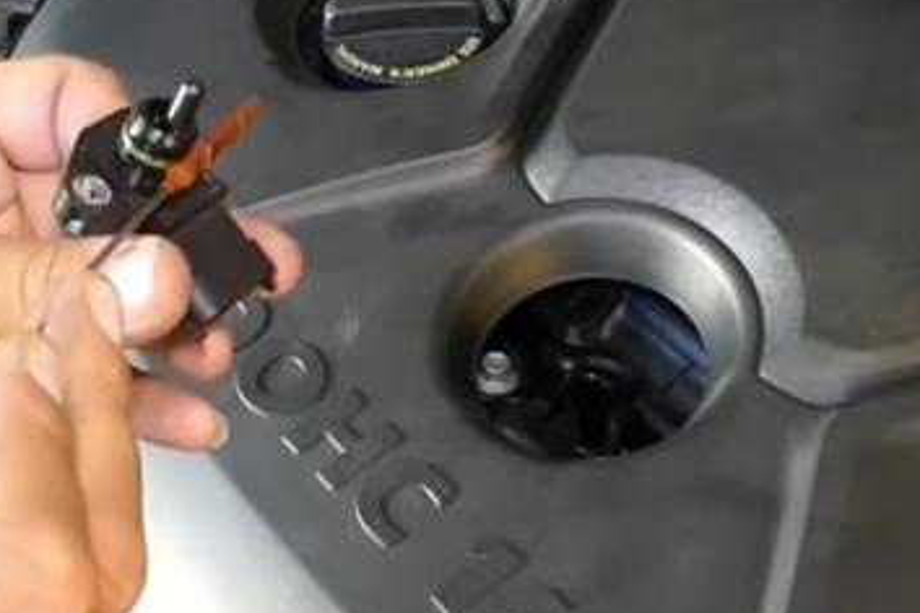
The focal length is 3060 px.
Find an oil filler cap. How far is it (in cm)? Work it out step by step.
Location: (404, 24)
Opposite edges: (310, 37), (508, 9)
Size in the image = sqrt((508 - 310)^2 + (37 - 9)^2) = 200 px
Actual size ≈ 5.4 cm
Distance from the camera = focal length * actual size / size in the image = 3060 * 5.4 / 200 = 82.6 cm
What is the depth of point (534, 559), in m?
0.707
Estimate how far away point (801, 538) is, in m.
0.702
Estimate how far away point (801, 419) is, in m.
0.720
